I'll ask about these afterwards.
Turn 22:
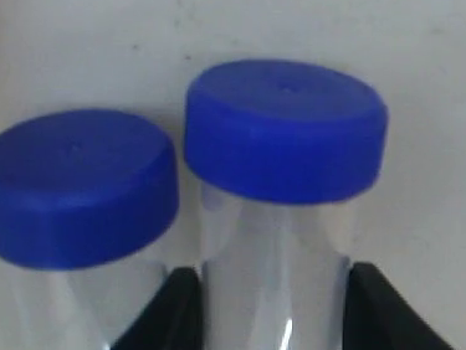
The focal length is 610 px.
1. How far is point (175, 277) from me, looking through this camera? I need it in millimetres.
114
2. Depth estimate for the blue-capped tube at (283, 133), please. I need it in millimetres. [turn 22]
86
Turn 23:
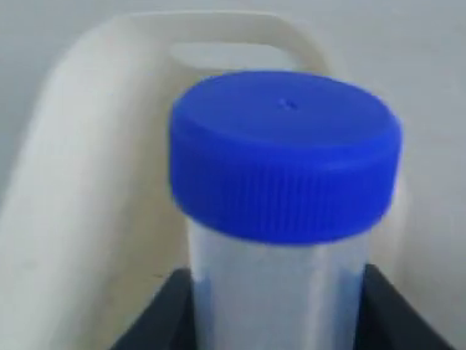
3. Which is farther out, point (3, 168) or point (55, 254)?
point (3, 168)
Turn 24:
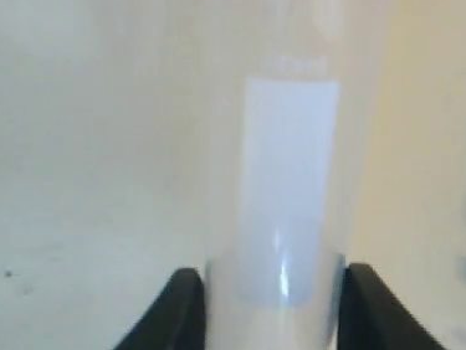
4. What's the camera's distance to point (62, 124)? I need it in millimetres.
140
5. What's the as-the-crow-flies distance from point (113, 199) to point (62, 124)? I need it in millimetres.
23
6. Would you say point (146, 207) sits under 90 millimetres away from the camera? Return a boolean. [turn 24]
False
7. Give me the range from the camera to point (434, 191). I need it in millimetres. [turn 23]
358
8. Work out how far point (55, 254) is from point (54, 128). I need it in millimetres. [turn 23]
70
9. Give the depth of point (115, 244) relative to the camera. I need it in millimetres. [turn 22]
97
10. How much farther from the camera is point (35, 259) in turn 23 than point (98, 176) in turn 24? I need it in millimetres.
189
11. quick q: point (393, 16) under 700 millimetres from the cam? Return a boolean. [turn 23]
True
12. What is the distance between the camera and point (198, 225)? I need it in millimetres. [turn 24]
164
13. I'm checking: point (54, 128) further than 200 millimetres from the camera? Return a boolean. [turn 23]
True
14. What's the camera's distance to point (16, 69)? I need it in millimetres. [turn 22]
118
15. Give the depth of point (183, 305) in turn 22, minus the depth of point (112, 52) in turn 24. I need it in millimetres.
-37
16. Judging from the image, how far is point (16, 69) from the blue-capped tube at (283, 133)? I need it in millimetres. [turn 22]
59
